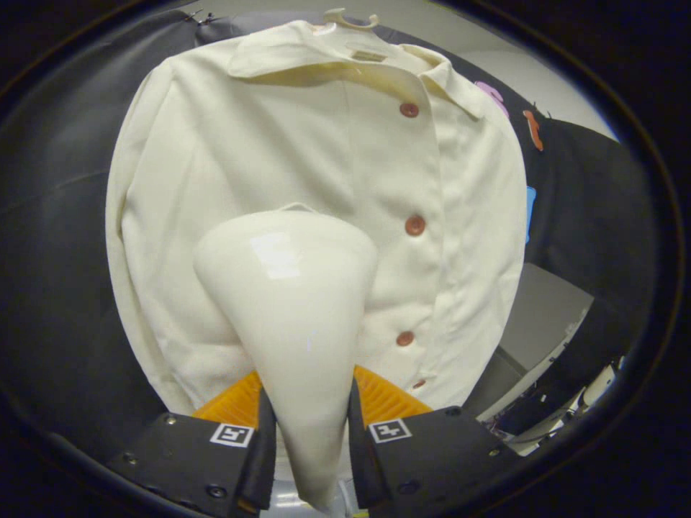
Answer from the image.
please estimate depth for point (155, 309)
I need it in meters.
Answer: The depth is 0.116 meters.
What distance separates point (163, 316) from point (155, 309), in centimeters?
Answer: I'd say 0.9 centimeters.
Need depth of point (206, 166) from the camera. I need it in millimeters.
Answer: I'd say 109 millimeters.
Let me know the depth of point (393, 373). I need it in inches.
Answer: About 7.3 inches from the camera.
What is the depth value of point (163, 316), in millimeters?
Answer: Roughly 118 millimeters from the viewpoint.
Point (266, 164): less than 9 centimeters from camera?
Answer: nope
